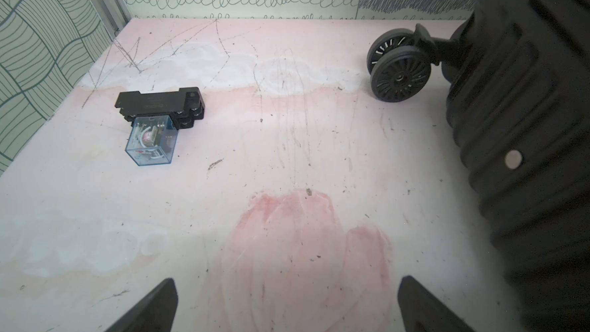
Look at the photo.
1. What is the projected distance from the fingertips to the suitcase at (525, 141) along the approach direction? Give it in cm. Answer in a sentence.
Counting only the direction the gripper points, the suitcase at (525, 141) is ahead of the jaw tips by 4.8 cm.
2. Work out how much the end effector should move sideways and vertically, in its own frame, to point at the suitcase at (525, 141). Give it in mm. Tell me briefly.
Move the gripper 126 mm right and 44 mm up.
